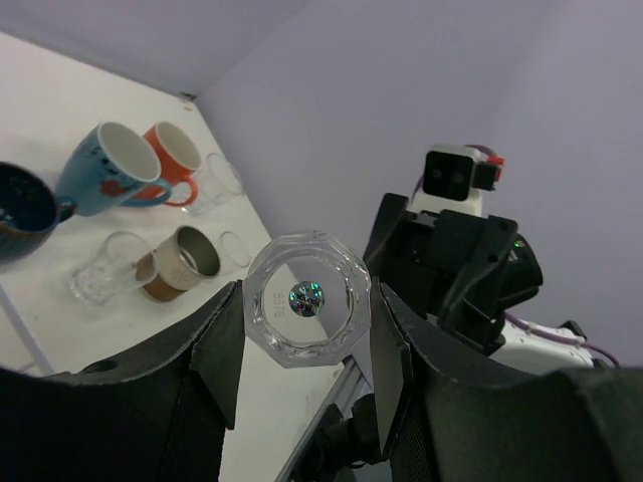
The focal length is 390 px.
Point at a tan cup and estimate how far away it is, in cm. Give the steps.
Location: (186, 270)
Edge pixels: (147, 294), (209, 241)
Span in the image = √((209 - 147)² + (294 - 241)²) = 82 px
Actual span ≈ 10.3 cm
Depth = focal length × actual span / span in the image = 390 × 10.3 / 82 = 49.0 cm
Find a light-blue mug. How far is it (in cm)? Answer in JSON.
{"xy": [115, 163], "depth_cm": 41.0}
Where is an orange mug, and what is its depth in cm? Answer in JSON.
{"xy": [177, 153], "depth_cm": 56.5}
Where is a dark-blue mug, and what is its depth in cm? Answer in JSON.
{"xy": [32, 211], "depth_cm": 37.6}
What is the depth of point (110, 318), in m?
0.432
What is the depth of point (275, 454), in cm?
54.5
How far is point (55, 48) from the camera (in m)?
0.606
